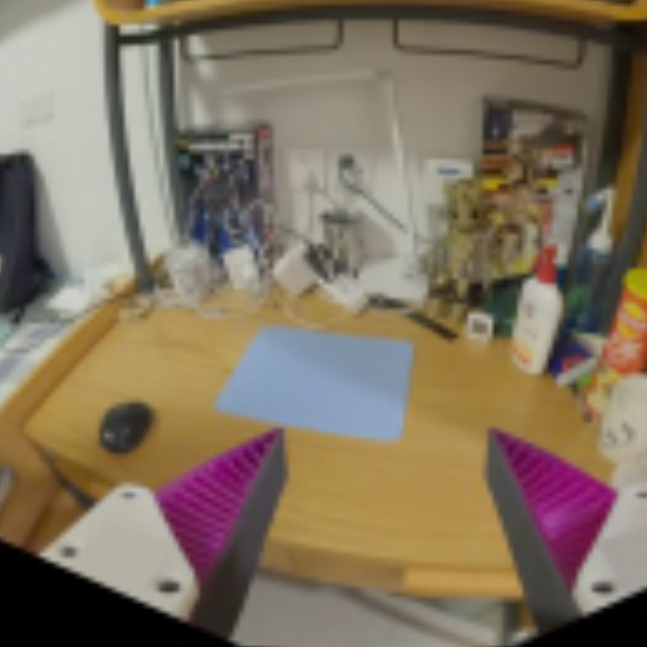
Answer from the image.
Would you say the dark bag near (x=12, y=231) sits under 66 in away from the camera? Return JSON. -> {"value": true}
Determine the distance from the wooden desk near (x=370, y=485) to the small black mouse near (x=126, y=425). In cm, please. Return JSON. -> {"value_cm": 33.4}
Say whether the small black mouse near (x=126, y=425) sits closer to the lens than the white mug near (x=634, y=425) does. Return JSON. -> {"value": false}
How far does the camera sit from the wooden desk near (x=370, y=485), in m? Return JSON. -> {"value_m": 0.494}
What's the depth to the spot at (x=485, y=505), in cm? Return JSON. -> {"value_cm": 44.8}
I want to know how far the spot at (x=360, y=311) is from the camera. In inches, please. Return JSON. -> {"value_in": 31.0}
